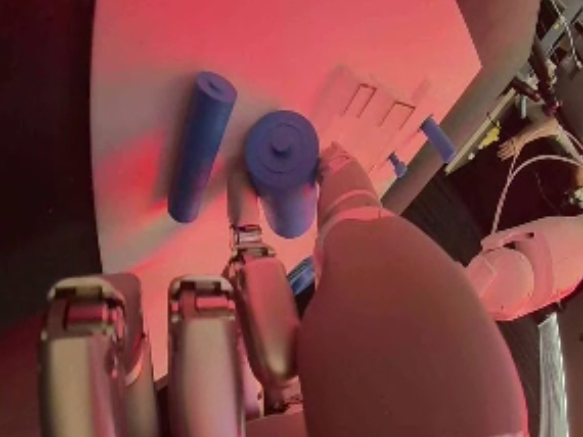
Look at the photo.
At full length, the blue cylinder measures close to 4.9 cm.
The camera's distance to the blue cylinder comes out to 8.4 cm.
